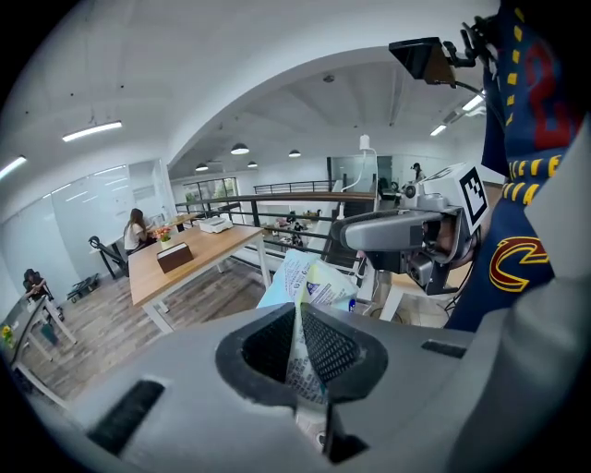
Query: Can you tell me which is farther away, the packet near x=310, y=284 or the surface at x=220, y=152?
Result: I think the surface at x=220, y=152.
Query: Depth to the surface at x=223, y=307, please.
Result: Approximately 125.5 cm.
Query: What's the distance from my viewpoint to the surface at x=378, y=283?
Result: Approximately 129.3 cm.
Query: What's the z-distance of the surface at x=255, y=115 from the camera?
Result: 320.6 cm, roughly.
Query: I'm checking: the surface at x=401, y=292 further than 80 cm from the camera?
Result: no
